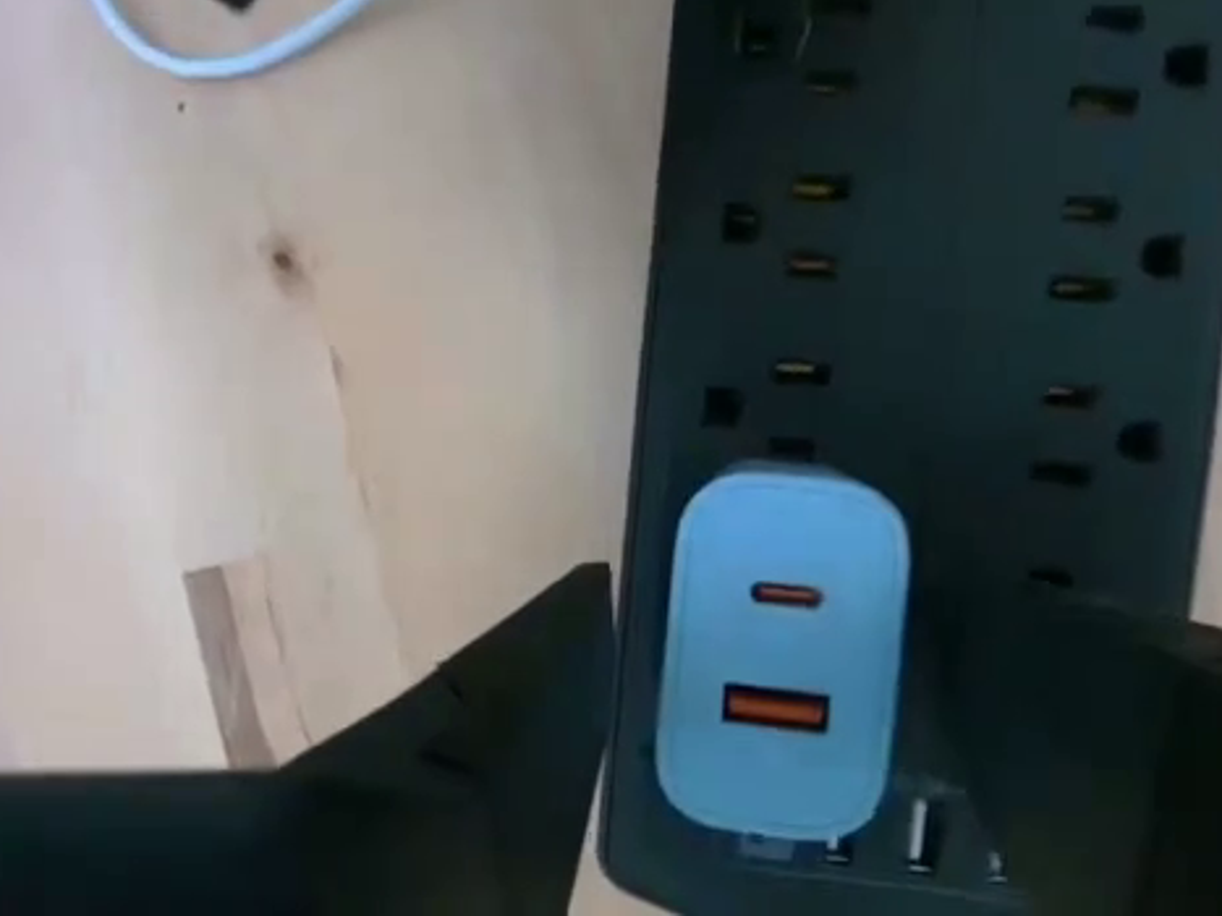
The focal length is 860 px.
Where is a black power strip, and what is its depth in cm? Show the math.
Pixel: (953, 153)
Opposite edges: (641, 413), (1206, 465)
Size in pixels = √((1206 - 641)² + (465 - 413)²) = 567 px
Physical size ≈ 9.6 cm
Distance = focal length × physical size / size in pixels = 860 × 9.6 / 567 = 14.6 cm
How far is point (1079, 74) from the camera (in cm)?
14.1
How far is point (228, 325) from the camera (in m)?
0.177
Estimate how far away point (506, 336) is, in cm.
17.3
